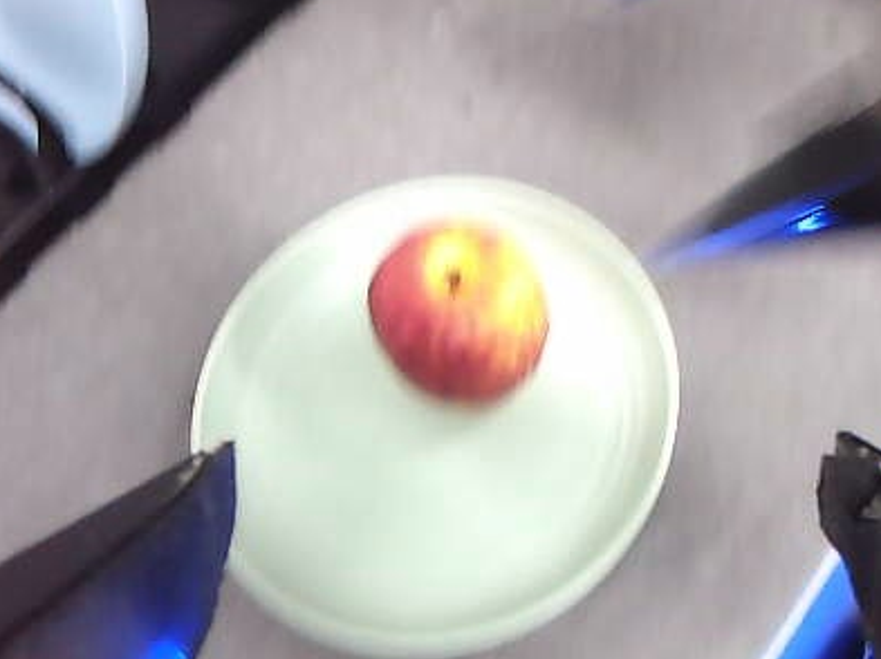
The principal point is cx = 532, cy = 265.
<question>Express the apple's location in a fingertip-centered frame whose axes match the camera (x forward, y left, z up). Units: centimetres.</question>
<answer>[24.6, 2.7, 1.0]</answer>
